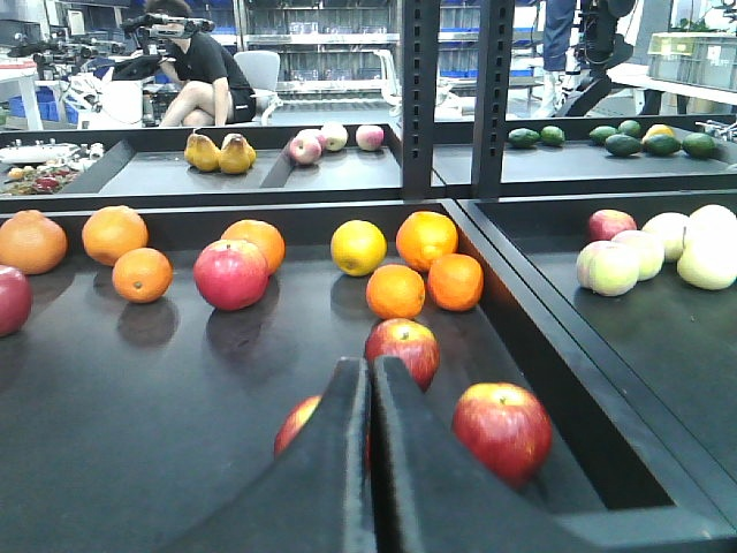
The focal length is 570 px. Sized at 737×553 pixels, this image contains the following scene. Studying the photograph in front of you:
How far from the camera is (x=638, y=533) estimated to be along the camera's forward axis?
1.120ft

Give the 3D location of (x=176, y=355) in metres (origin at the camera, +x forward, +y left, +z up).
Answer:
(0.663, 0.219, -0.111)

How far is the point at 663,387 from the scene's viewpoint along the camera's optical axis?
1.938 ft

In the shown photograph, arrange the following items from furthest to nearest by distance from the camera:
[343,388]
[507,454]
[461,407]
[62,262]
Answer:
[62,262], [461,407], [507,454], [343,388]

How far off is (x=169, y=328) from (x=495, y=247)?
44.7 centimetres

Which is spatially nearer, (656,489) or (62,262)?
(656,489)

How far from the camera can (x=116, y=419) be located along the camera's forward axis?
0.52 meters

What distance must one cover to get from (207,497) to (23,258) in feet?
1.90

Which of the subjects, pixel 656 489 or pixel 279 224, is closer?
pixel 656 489

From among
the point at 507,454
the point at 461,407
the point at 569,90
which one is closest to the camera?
the point at 507,454

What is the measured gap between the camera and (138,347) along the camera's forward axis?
680mm

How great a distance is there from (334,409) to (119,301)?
786mm

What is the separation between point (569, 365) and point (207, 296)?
1.482 feet

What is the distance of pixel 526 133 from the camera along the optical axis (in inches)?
65.66

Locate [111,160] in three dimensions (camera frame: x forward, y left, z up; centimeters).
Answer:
(148.6, 65.9, 25.6)

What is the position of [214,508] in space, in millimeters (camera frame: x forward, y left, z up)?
(455, 119, -197)

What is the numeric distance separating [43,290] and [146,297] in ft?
0.60

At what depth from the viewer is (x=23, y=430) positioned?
0.52 m

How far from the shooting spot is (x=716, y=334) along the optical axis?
0.69 meters

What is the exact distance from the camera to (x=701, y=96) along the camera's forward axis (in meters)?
2.41

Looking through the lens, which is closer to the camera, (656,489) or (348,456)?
(348,456)

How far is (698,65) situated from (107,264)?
2655 mm

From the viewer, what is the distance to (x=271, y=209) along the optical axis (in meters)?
0.97
